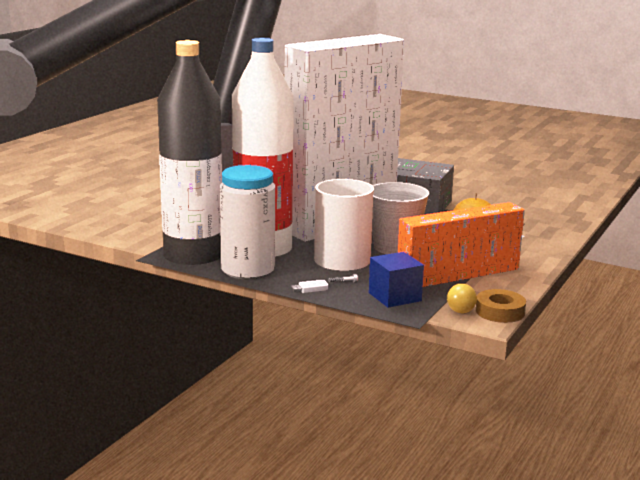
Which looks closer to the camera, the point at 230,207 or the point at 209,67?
the point at 230,207

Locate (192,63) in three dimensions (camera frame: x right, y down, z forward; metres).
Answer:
(-0.174, -0.241, 1.332)

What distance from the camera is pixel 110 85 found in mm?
2258

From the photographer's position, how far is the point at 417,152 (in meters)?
1.99

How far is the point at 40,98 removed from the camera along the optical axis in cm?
206.6

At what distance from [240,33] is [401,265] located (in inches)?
19.50

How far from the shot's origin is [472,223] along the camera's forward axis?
1.35 meters

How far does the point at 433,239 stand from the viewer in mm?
1326

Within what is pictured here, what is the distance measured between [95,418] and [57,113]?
79.1 cm

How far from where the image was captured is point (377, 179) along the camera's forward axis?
1.56 meters

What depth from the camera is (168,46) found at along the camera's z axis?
242.4 cm

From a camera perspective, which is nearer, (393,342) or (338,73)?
(338,73)

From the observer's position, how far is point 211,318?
9.336 feet

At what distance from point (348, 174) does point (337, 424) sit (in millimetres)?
1274

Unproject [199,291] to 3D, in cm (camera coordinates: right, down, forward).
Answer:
(-34.1, 14.6, 276.1)

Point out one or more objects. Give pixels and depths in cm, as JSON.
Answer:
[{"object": "box", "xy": [342, 116], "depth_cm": 147.3}, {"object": "bottle", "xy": [190, 161], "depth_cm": 135.0}]

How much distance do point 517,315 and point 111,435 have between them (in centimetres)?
154.8

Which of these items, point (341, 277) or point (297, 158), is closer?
point (341, 277)
